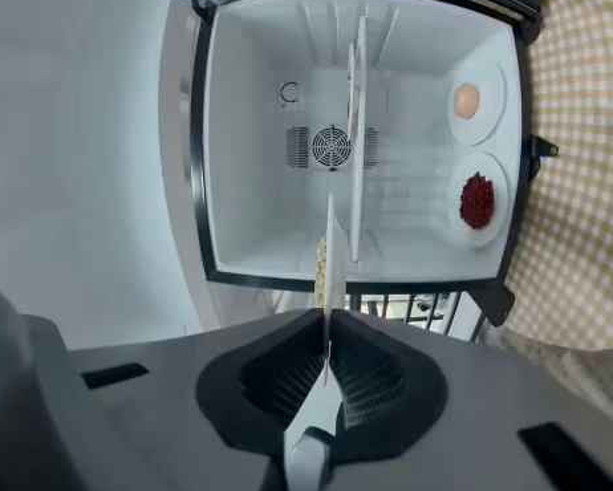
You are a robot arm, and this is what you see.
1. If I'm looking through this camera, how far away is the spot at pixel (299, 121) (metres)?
Estimated at 0.376m.
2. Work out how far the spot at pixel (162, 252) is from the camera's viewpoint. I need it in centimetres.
About 135.0cm.
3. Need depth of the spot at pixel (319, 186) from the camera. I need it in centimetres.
42.5cm from the camera.
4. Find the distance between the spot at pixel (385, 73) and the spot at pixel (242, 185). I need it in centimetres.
The distance is about 36.7cm.
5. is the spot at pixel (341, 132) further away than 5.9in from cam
Yep
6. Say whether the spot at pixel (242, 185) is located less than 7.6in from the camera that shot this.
Nope
